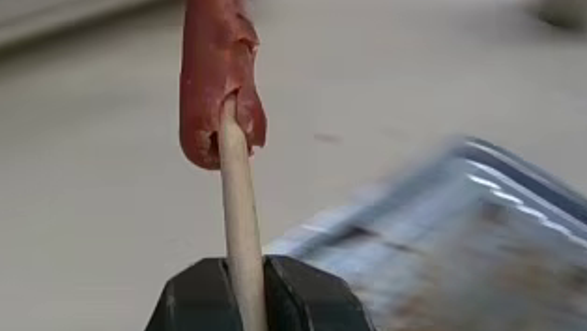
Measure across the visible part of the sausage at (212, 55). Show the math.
Real size ≈ 1.3 cm
Edges: (184, 55), (255, 55)
Apparent size = 255 − 184 = 71 px
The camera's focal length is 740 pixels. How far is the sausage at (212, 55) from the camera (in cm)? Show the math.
Distance from the camera = focal length × real size ÷ apparent size = 740 × 1.3 ÷ 71 = 13.5 cm
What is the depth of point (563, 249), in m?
0.313
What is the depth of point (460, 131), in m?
0.378
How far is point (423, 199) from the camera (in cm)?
33.4
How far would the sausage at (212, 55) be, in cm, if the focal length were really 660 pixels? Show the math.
Distance from the camera = focal length × real size ÷ apparent size = 660 × 1.3 ÷ 71 = 12.1 cm
